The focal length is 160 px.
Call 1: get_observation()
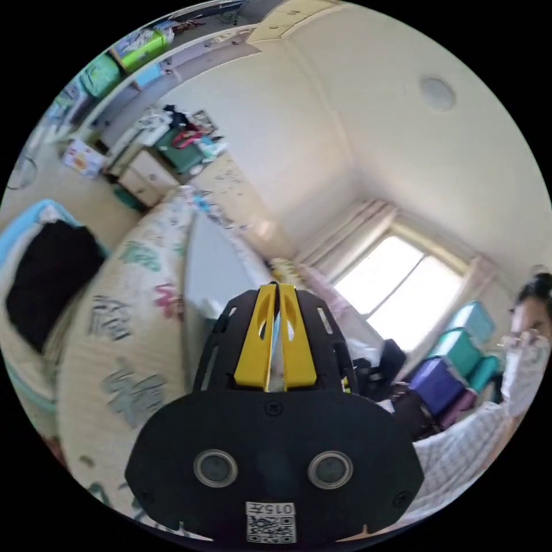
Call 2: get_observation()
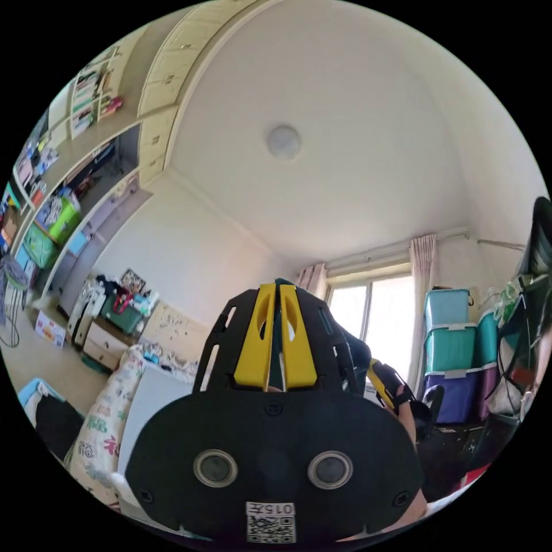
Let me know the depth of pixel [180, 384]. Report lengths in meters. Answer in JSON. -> {"result_m": 1.07}
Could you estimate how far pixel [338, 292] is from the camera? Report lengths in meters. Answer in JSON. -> {"result_m": 2.71}
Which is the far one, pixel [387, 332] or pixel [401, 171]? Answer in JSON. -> {"result": "pixel [387, 332]"}
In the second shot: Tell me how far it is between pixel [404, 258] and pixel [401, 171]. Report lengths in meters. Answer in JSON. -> {"result_m": 1.16}
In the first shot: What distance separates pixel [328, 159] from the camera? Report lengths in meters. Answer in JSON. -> {"result_m": 2.03}
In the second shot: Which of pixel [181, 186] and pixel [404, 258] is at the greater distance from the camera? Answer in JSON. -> {"result": "pixel [181, 186]"}
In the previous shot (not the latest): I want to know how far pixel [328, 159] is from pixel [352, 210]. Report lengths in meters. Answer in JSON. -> {"result_m": 1.00}
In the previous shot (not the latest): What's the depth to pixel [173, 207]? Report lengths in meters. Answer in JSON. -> {"result_m": 0.69}
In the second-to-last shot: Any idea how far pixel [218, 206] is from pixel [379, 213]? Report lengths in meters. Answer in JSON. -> {"result_m": 2.44}
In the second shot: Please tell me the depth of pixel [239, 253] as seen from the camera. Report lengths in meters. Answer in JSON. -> {"result_m": 2.73}
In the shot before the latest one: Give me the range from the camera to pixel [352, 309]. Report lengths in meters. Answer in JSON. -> {"result_m": 1.89}
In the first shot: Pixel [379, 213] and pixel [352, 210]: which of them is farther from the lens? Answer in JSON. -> {"result": "pixel [352, 210]"}
